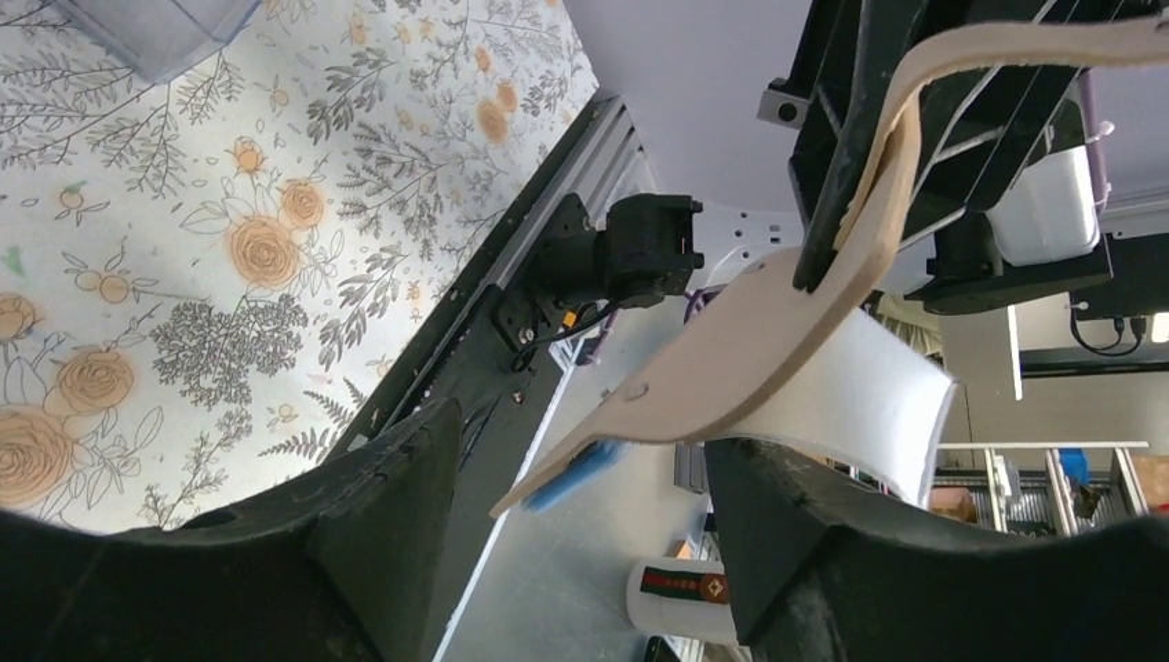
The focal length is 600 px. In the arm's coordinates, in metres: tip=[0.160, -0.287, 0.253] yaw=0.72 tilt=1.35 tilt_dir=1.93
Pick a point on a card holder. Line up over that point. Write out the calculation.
Card holder: at (746, 362)
Where the gripper would land: (578, 411)
Offset right in the picture ≈ -0.008 m, ignoring height (the point only appears right of the landing spot because of the viewpoint)
Offset up in the picture ≈ 0.006 m
Picture right, in the arm's axes = (cos(yaw), sin(yaw)) = (cos(0.72), sin(0.72)) = (0.752, 0.659)
Picture up, in the arm's axes = (-sin(yaw), cos(yaw)) = (-0.659, 0.752)
Move = offset right · picture right + offset up · picture up = -0.008 · (0.752, 0.659) + 0.006 · (-0.659, 0.752) = (-0.010, -0.001) m
Goal = tip + move = (0.160, -0.287) + (-0.010, -0.001) = (0.150, -0.288) m
Distance to move = √((-0.010)² + (-0.001)²) = 0.010 m
Lined up before the move (within 0.02 m)? 0.010 < 0.02, so yes
